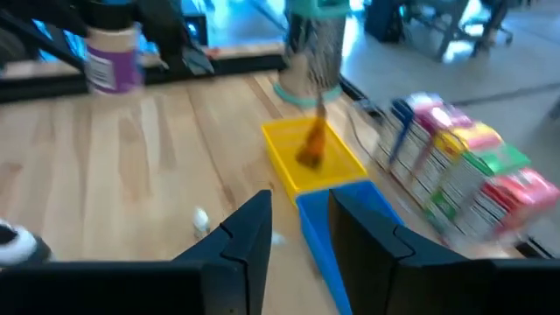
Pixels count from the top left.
Does the yellow tray at pixel (341, 171) have to be shifted right or left in the frame to come in line with the gripper?
Answer:
Left.
Which direction, right or left, takes the gripper closer to the blue tray at pixel (311, 201)?
Answer:
Right.
Will moving the gripper forward by 200 millimetres undershoot the yellow tray at pixel (341, 171) at the fingertips? Return a boolean.
Answer:
True
